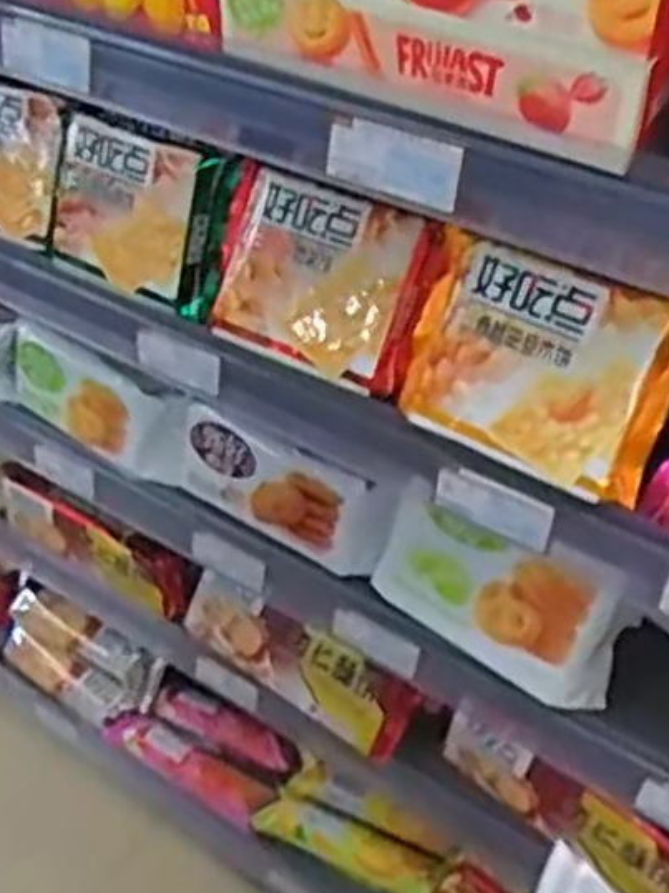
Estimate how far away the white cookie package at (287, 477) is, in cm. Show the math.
Opposite edges: (152, 444), (384, 547)
True span ~ 20.5 cm
Apparent span = sqrt((384 - 152)**2 + (547 - 444)**2) = 254 px
Focal length ~ 1030 px
Depth = focal length * true span / apparent span = 1030 * 20.5 / 254 = 83.1 cm
